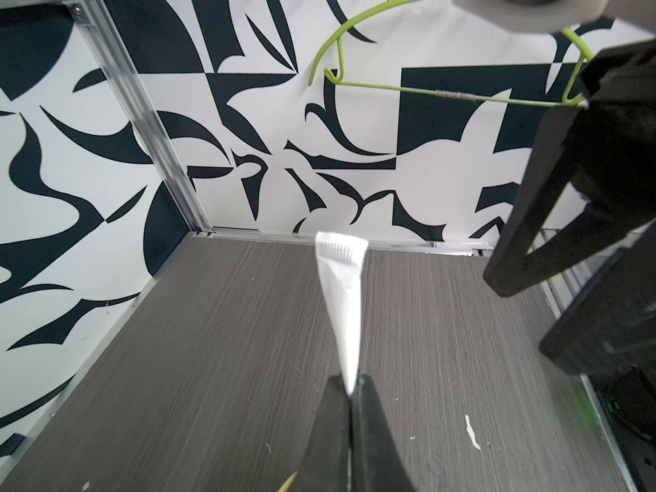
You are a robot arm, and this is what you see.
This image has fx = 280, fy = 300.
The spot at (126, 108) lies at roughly 51 centimeters from the camera.
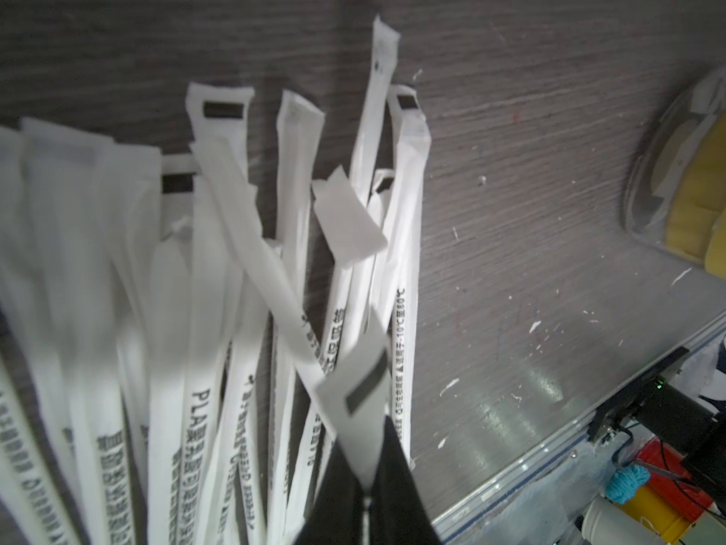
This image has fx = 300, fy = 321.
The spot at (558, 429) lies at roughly 35 centimeters from the camera.
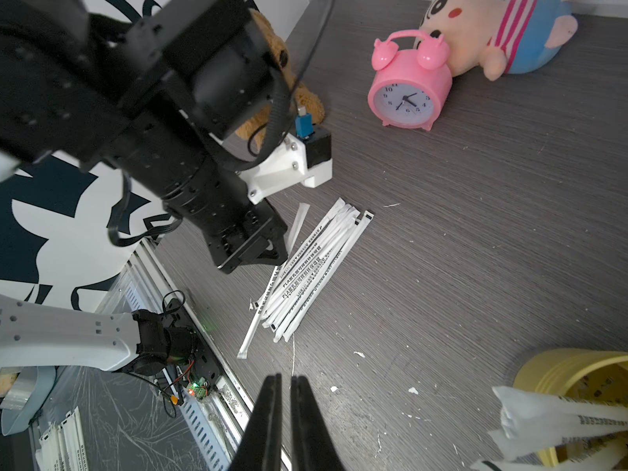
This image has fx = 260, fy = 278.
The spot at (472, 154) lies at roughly 39 centimeters from the camera.
